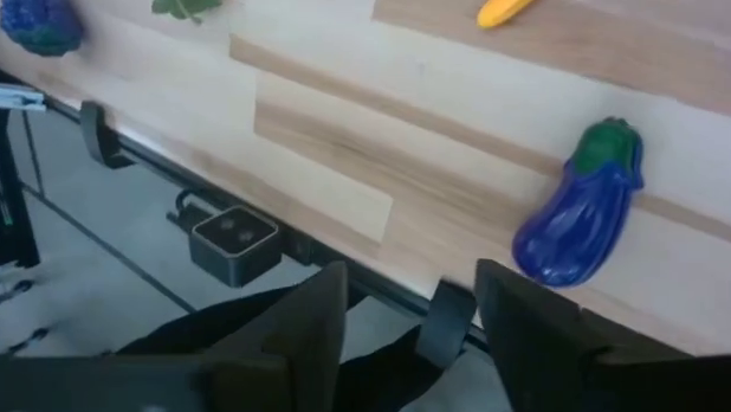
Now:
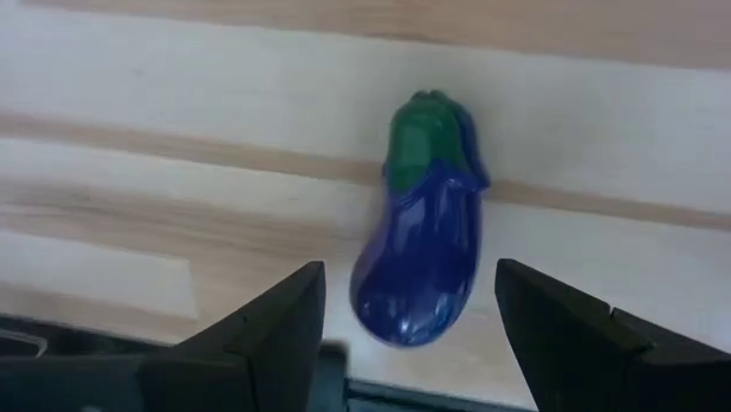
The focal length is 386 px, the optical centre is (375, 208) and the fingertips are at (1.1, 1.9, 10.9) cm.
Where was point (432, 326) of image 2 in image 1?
[564, 279]
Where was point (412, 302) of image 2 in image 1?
[558, 259]
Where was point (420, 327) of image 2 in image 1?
[557, 274]
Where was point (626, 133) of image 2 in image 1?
out of view
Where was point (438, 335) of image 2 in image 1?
[566, 286]
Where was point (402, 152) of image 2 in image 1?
[587, 152]
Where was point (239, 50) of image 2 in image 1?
[491, 69]
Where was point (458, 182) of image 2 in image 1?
[623, 180]
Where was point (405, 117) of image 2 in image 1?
[595, 131]
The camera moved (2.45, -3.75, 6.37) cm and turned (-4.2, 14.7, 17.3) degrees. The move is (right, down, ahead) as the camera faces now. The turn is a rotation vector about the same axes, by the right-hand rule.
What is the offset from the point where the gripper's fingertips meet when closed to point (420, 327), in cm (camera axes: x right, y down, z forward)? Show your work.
Same point in image 1: (557, 274)
Lens distortion: small
With the camera's turn undone = (557, 274) rotated by (4.2, -14.7, -17.3) degrees = (454, 203)
Shift in y = 203 - 327 = -124 px
Pixels from centre = 203 - 208 = -5 px
Depth = (focal length * move down - pixels from centre * move ahead) / shift = (386 * (-3.75) - (-5) * 6.37) / (-124) = (-1447.5 - (-31.85)) / (-124) = -1415.65 / (-124) = 11.4 cm
Right of the camera = (x - centre x) * depth / focal length = (420 - 375) * 11.4 / 386 = 1.3 cm
Down from the camera = (y - centre y) * depth / focal length = (327 - 208) * 11.4 / 386 = 3.5 cm
From the fingertips = (right, down, depth) - fingertips = (1.3, 3.5, 11.4) - (1.1, 1.9, 10.9) = (0.2, 1.6, 0.5) cm
Between the fingers? maybe
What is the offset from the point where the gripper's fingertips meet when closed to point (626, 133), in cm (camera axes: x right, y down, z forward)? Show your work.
Same point in image 1: out of view, so can't triangulate
Depth: about 10.4 cm
Right of the camera = (x - centre x) * depth / focal length = (626 - 375) * 10.4 / 386 = 6.8 cm
Down from the camera = (y - centre y) * depth / focal length = (133 - 208) * 10.4 / 386 = -2.0 cm
From the fingertips = (right, down, depth) - fingertips = (6.8, -2.0, 10.4) - (1.1, 1.9, 10.9) = (5.7, -3.9, -0.5) cm
Between the fingers? no
